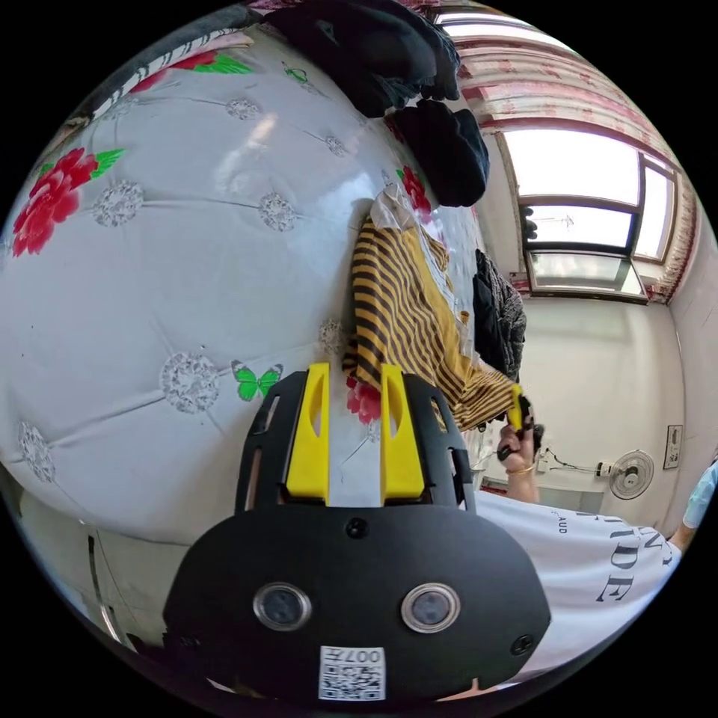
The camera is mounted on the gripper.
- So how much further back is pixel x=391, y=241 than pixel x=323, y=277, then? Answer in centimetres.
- By about 3.5 centimeters.
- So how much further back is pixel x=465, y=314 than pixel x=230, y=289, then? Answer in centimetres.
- By about 52.3 centimeters.
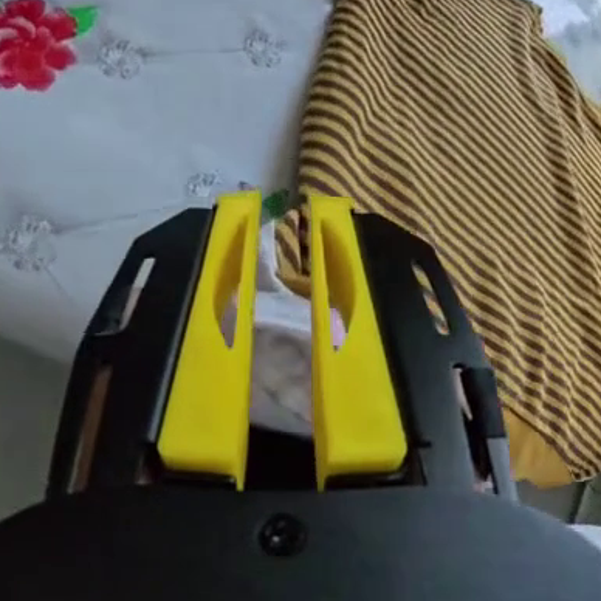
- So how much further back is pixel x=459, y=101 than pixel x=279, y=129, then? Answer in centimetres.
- By about 8.3 centimeters.
